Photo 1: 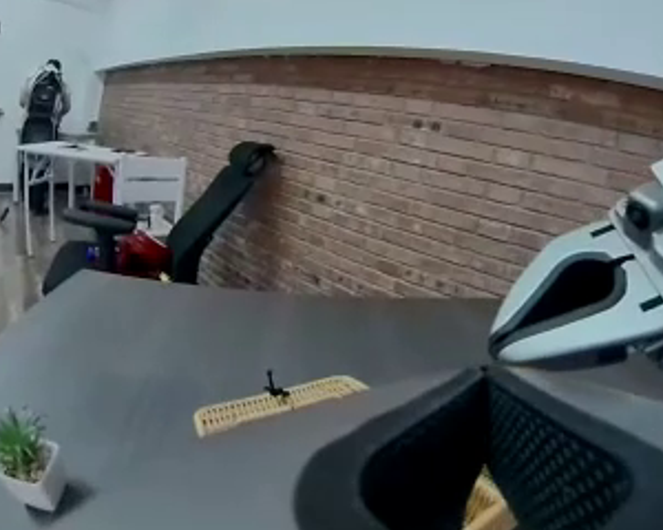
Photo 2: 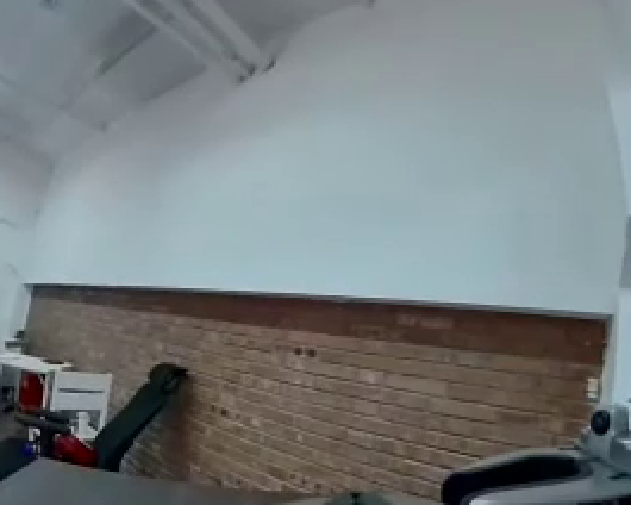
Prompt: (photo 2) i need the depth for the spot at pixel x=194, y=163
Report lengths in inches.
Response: 86.9in

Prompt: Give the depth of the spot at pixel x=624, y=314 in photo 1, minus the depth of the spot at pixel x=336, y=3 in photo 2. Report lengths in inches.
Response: -71.9in

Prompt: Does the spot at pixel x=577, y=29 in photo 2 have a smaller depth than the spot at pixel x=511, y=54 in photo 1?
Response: No

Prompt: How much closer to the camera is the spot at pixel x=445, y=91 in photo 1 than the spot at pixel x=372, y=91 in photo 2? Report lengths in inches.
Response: 23.6in

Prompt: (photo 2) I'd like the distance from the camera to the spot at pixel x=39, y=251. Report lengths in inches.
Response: 150.1in

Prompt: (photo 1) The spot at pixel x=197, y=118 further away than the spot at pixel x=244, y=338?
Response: Yes

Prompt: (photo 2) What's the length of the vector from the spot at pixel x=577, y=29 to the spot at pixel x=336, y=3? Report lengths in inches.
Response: 52.2in

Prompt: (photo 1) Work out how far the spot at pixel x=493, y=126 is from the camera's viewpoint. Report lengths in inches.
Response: 35.1in

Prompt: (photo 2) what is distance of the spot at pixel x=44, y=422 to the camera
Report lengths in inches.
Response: 47.1in

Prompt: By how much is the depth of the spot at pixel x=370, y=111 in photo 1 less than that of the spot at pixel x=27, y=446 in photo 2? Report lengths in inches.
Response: 7.1in

